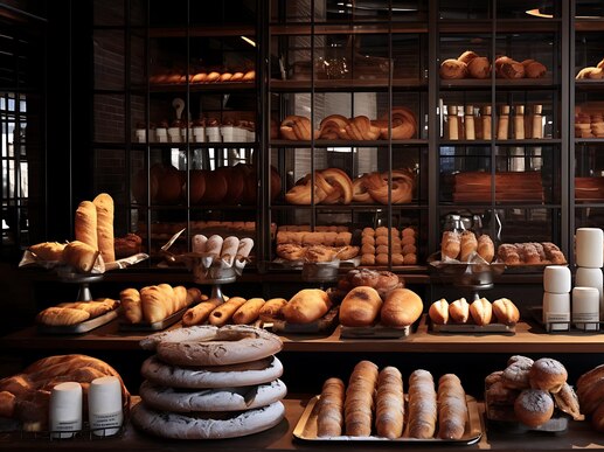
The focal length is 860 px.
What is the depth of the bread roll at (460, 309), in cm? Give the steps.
Edge pixels: (459, 298), (459, 324)
Actual span ≈ 9.2 cm
Span in pixels = 324 − 298 = 26 px
Depth = focal length × actual span / span in pixels = 860 × 9.2 / 26 = 304.3 cm
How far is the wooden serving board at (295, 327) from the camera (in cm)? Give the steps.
Edge pixels: (262, 326), (338, 312)
Actual span ≈ 27.2 cm
Span in pixels = √((338 − 262)² + (326 − 312)²) = 77 px
Depth = focal length × actual span / span in pixels = 860 × 27.2 / 77 = 303.8 cm
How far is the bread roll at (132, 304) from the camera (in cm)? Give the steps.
Edge pixels: (129, 288), (132, 324)
Actual span ≈ 13.0 cm
Span in pixels = √((132 − 129)² + (324 − 288)²) = 36 px
Depth = focal length × actual span / span in pixels = 860 × 13.0 / 36 = 310.6 cm
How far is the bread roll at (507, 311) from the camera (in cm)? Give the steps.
Edge pixels: (492, 311), (519, 311)
Actual span ≈ 9.5 cm
Span in pixels = 519 − 492 = 27 px
Depth = focal length × actual span / span in pixels = 860 × 9.5 / 27 = 302.6 cm
